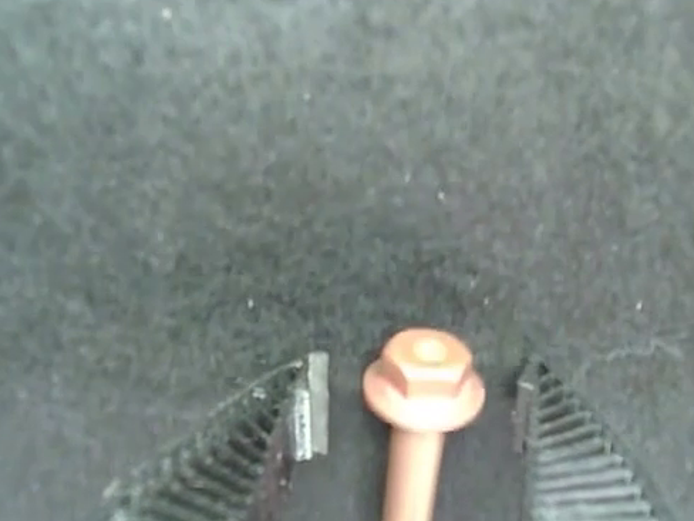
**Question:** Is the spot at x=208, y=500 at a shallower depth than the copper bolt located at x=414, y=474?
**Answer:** yes

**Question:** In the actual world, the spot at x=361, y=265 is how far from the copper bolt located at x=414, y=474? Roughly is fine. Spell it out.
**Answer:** four centimetres

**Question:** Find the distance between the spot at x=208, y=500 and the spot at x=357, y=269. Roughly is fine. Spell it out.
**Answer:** five centimetres

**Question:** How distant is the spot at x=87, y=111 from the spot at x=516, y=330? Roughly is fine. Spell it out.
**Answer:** nine centimetres

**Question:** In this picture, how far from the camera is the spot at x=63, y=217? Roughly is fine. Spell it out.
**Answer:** thirteen centimetres

